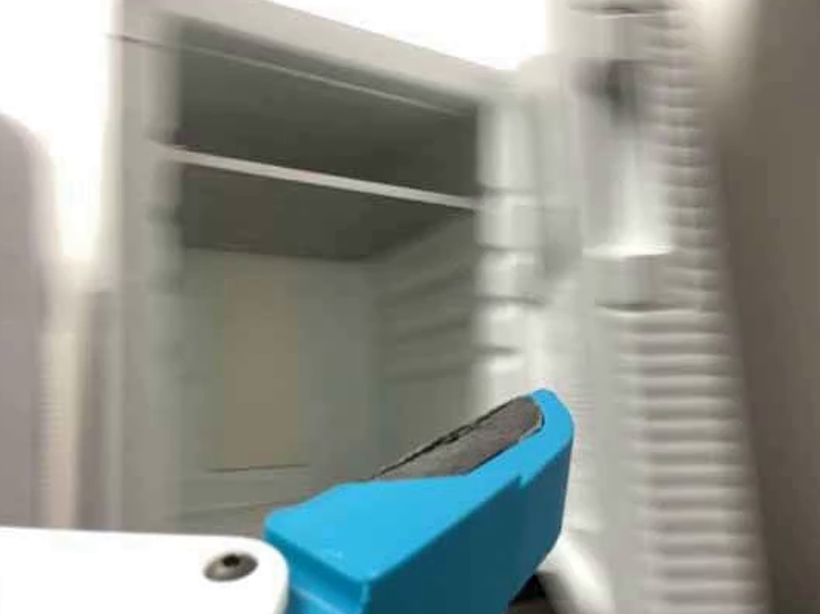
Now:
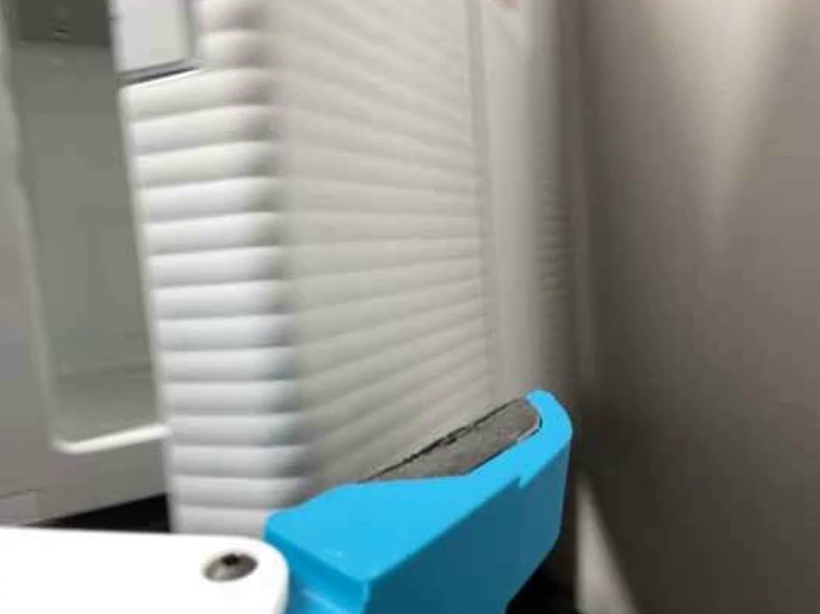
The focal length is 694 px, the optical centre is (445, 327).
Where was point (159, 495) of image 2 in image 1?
hidden
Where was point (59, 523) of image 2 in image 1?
hidden
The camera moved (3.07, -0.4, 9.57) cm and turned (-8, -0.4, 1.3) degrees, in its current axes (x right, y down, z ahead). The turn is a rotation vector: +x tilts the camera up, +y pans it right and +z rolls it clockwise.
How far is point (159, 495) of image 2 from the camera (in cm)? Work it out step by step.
Match in image 1: hidden, so can't triangulate
Estimated depth: about 37.3 cm
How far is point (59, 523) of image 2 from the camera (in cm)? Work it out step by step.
Match in image 1: hidden, so can't triangulate
Estimated depth: about 35.3 cm
